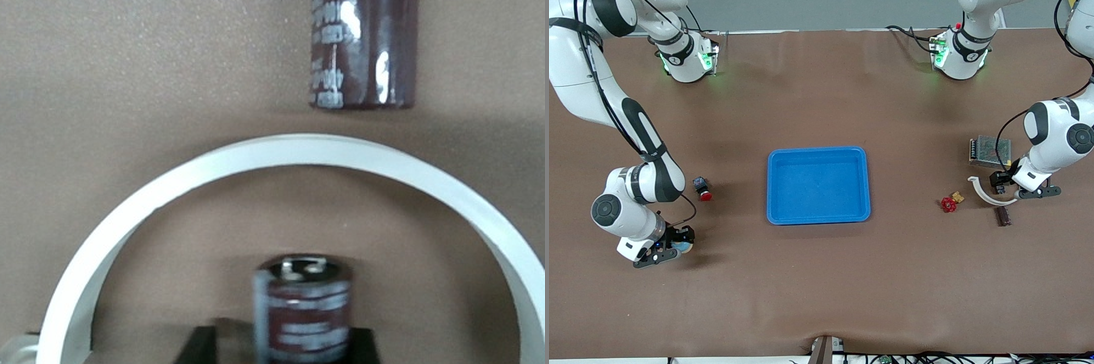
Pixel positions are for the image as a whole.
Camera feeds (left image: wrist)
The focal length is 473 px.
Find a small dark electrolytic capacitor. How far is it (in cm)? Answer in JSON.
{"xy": [303, 338], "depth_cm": 13.2}
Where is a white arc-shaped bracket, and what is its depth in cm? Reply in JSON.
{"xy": [320, 152], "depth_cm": 12.6}
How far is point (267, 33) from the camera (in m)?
0.14
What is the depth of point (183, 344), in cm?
16.4
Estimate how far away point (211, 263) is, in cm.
15.8
